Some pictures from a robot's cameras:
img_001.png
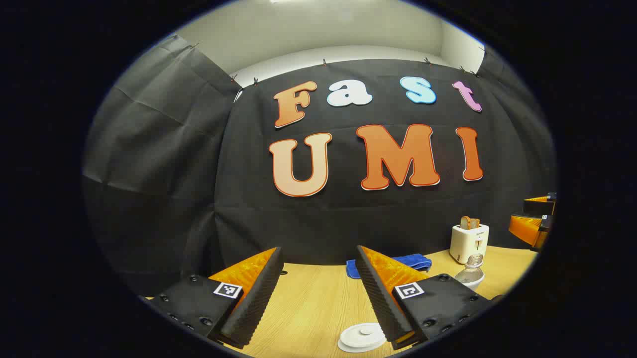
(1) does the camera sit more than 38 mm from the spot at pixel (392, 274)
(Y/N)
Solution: Y
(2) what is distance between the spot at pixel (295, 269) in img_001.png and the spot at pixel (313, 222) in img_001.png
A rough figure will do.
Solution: 264 mm
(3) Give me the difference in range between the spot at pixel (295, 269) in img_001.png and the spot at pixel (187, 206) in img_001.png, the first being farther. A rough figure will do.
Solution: 110 mm
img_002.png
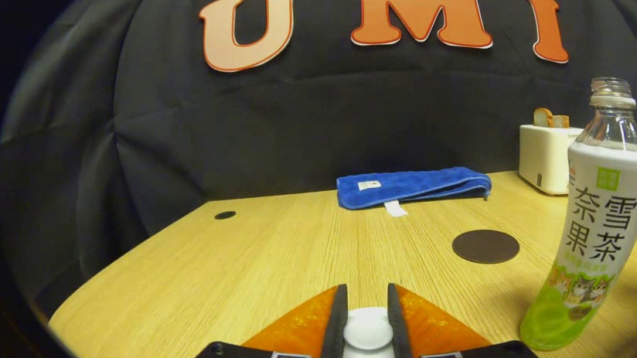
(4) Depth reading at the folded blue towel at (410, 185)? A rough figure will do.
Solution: 511 mm
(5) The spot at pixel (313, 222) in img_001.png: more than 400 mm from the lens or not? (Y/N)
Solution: Y
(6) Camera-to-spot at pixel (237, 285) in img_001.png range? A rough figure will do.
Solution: 70 mm
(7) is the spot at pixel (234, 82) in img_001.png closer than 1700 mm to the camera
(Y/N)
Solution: Y
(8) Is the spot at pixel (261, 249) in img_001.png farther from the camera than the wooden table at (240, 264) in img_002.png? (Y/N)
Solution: Y
